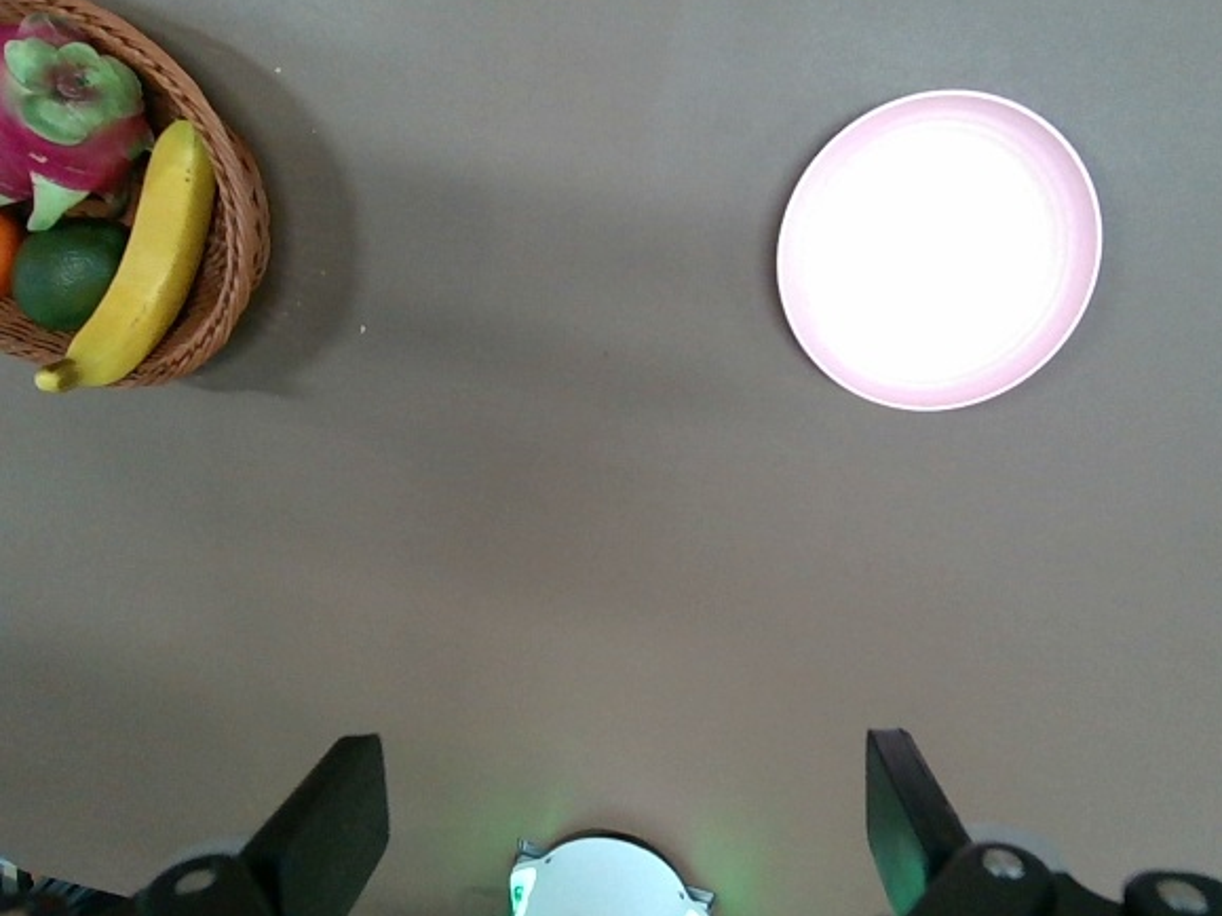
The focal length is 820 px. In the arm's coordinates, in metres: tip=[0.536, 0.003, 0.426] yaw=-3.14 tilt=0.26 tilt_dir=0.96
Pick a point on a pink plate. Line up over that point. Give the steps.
Pink plate: at (940, 239)
Where the gripper would land: (752, 336)
Offset right in the image ≈ 0.117 m
Offset up in the image ≈ 0.066 m
Image right, in the arm's axes = (cos(yaw), sin(yaw)) = (cos(-3.14), sin(-3.14)) = (-1.000, -0.002)
Image up, in the arm's axes = (-sin(yaw), cos(yaw)) = (0.002, -1.000)
Move = offset right × image right + offset up × image up = 0.117 × (-1.000, -0.002) + 0.066 × (0.002, -1.000) = (-0.117, -0.066) m
New position = tip + move = (0.536, 0.003) + (-0.117, -0.066) = (0.419, -0.063) m
Length of the move = √((-0.117)² + (-0.066)²) = 0.134 m
Lined up before the move (within 0.02 m)? 0.134 ≥ 0.02, so no
